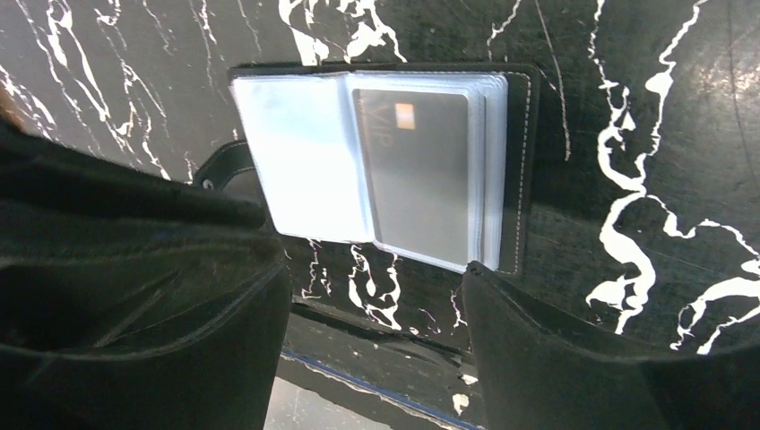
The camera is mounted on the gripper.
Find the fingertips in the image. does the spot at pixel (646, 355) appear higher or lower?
The spot at pixel (646, 355) is lower in the image.
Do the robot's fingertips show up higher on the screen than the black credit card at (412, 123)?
No.
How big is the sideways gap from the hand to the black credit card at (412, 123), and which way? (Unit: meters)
0.016 m to the right, approximately.
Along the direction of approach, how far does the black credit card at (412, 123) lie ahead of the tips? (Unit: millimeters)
Looks like 55 mm.
